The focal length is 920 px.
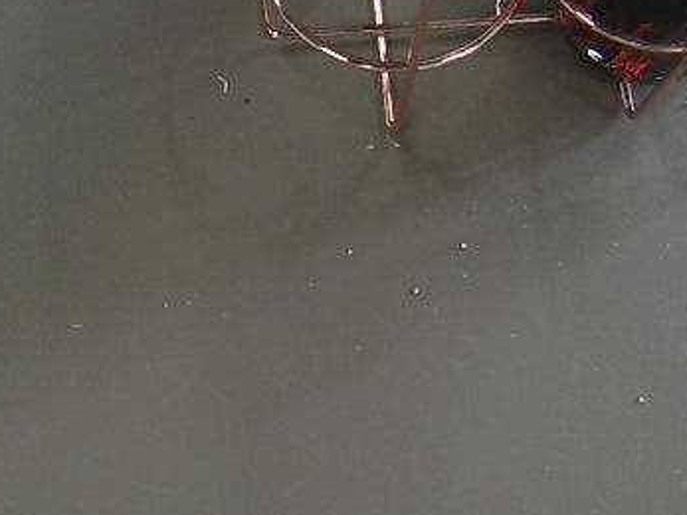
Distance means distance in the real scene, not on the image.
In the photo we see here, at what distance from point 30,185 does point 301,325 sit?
0.373 feet

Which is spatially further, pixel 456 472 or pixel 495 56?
pixel 495 56

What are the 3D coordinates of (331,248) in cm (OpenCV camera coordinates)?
(-0.4, -0.3, 33.3)

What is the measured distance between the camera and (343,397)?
0.321 meters

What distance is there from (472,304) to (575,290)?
0.037 metres

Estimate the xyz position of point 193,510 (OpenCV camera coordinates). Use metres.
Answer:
(-0.051, 0.085, 0.310)

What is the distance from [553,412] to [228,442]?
0.112 meters

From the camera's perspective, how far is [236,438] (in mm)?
316

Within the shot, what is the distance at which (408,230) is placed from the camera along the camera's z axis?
0.336 meters

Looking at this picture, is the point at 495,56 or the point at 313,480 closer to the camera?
the point at 313,480

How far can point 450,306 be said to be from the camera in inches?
12.97

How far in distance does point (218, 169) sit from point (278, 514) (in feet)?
0.408

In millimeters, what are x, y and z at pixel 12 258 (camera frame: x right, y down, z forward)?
(-120, 0, 328)

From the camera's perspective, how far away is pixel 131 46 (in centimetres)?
35.0

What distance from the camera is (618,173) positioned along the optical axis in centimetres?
34.4

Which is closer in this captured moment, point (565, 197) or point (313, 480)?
point (313, 480)

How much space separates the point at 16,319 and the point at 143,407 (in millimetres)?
56

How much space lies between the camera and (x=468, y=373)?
1.063 ft

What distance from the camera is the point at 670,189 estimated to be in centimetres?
34.3

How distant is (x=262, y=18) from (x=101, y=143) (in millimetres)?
78

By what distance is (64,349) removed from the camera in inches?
12.64
